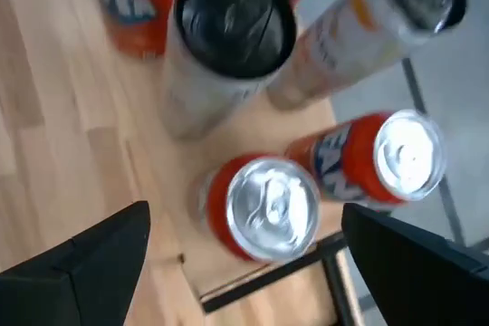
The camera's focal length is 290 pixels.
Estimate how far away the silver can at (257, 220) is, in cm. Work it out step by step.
Actual span: about 5.5 cm
Edges: (257, 156), (257, 260)
Span in the image = 260 - 156 = 104 px
Distance = focal length * actual span / span in the image = 290 * 5.5 / 104 = 15.3 cm
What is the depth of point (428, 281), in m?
0.068
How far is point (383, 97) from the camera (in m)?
1.601
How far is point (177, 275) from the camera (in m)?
0.400
